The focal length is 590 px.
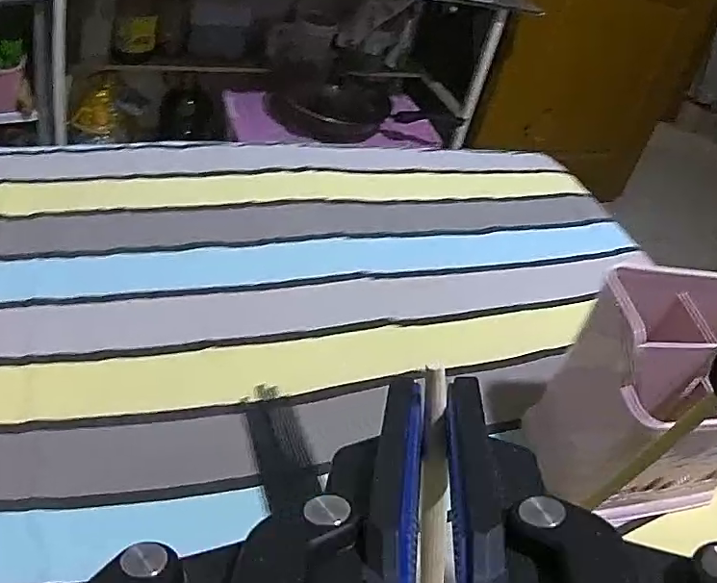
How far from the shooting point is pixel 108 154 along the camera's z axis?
1.731 ft

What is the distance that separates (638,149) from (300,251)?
195.2 cm

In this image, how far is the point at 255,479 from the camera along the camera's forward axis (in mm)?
331

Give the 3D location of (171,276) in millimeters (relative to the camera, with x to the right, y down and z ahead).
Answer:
(-141, -9, 432)

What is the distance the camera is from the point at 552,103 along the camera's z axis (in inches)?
65.52

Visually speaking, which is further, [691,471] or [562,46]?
[562,46]

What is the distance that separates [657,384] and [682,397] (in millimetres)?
28

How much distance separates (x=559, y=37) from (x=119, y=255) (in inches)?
57.37

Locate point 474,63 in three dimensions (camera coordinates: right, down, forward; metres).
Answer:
(0.291, -0.583, 1.418)

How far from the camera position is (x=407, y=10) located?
58.64 inches

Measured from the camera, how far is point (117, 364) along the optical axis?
364 mm

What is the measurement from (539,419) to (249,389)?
19.3 centimetres

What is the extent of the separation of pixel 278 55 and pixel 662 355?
139.4 centimetres

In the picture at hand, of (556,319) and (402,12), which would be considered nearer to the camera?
(556,319)

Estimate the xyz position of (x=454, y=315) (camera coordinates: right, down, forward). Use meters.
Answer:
(0.076, 0.019, 0.464)

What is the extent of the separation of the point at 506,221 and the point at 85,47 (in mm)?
1168

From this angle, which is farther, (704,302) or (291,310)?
(291,310)

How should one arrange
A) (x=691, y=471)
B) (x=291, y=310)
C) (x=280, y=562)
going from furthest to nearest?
(x=291, y=310)
(x=691, y=471)
(x=280, y=562)

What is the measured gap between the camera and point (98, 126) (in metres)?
1.268

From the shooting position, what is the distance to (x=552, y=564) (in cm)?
7.2

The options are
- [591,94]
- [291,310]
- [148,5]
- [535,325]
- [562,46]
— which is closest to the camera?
[291,310]

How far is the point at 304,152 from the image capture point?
1.955 feet

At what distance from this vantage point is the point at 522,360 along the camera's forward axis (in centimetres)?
44.3
